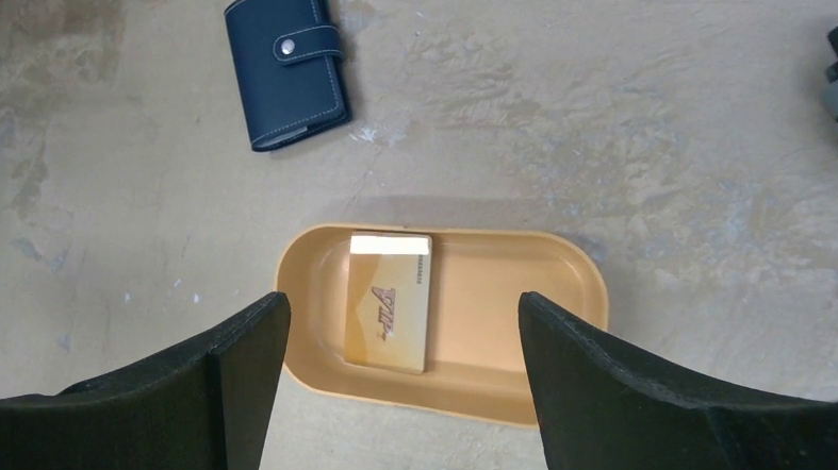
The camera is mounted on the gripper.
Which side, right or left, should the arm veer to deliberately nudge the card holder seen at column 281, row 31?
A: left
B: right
A
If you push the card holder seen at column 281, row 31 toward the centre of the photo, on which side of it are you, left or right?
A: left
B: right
A
